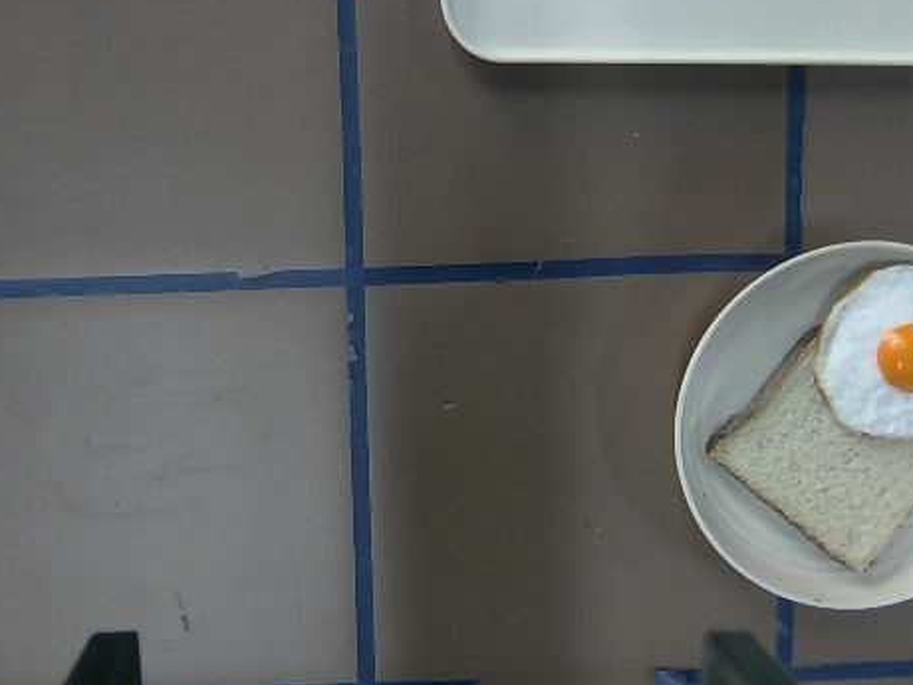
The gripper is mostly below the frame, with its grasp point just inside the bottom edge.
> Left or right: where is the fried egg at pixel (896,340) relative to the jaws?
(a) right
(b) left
a
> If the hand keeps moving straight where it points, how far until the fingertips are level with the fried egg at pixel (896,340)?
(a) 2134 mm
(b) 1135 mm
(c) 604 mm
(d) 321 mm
d
